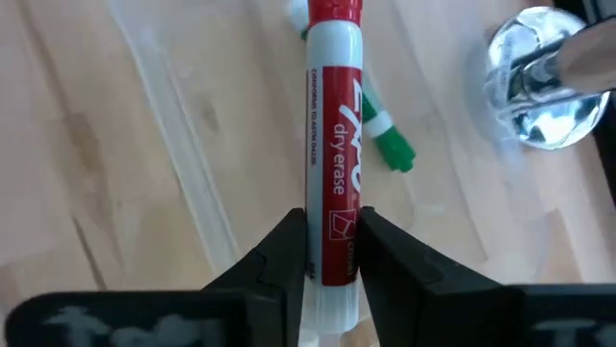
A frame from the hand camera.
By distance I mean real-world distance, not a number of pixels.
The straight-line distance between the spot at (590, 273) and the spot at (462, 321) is 27.9 centimeters.
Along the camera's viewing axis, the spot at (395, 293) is 7.2 centimeters out.
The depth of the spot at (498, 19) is 23.1 centimeters.
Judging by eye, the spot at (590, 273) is 23.9 centimeters from the camera.
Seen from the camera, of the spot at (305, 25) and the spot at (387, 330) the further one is the spot at (305, 25).
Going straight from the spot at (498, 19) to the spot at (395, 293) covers 24.5 centimeters.
